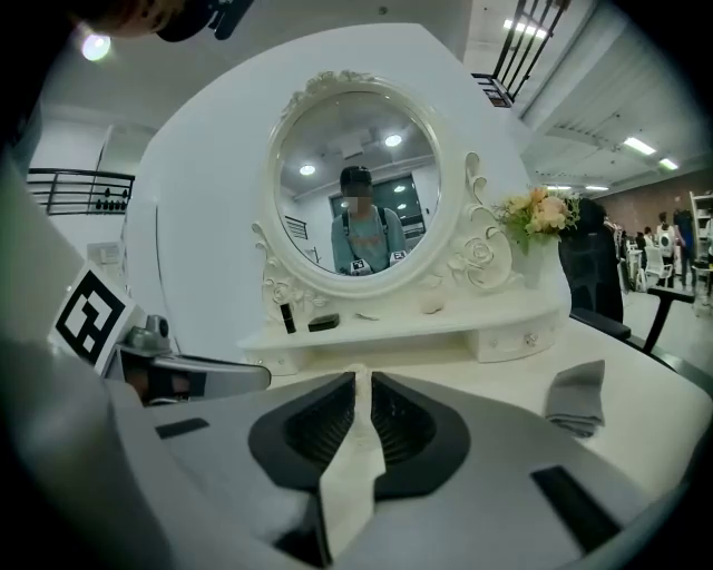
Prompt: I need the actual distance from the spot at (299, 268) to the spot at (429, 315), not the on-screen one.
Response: My estimate is 324 mm.

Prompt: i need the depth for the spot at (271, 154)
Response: Around 400 mm.

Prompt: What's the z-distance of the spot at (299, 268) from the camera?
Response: That's 415 mm.

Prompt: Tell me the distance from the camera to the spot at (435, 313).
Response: About 311 mm from the camera.

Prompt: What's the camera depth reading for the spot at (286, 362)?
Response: Somewhere near 350 mm.

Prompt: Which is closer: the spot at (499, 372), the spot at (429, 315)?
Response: It looks like the spot at (499, 372) is nearer.

